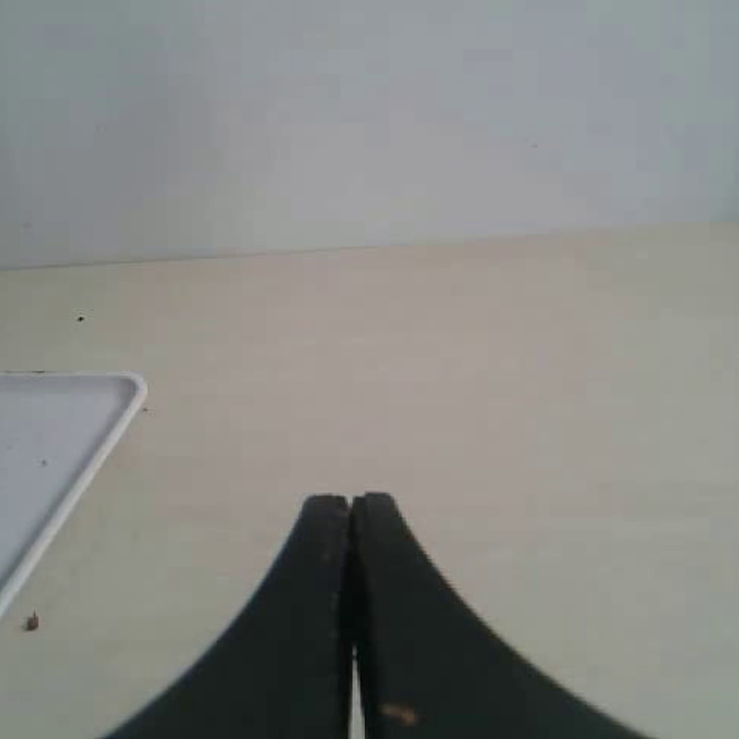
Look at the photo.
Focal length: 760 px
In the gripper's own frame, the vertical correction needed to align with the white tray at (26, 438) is 14.8 cm down.
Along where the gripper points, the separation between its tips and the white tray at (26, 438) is 32.4 cm.
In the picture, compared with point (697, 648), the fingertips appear higher.
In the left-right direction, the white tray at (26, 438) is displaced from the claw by 19.1 cm left.
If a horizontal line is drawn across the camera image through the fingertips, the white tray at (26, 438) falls above it.
